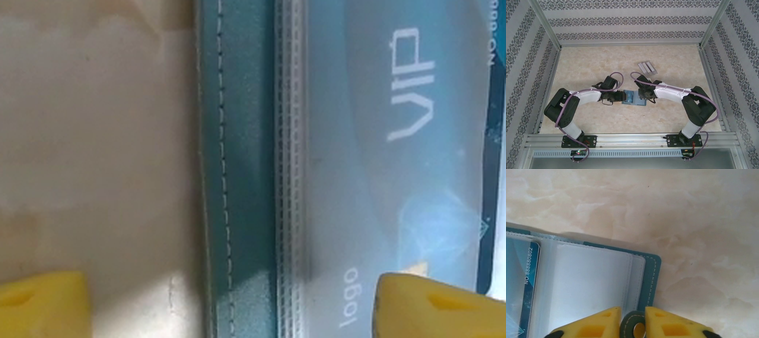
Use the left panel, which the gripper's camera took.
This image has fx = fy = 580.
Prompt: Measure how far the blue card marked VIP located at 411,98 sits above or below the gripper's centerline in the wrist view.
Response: 0.023 m up

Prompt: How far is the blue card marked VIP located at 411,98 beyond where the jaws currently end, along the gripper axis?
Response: 0.027 m

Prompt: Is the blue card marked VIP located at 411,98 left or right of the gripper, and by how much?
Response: 0.034 m right

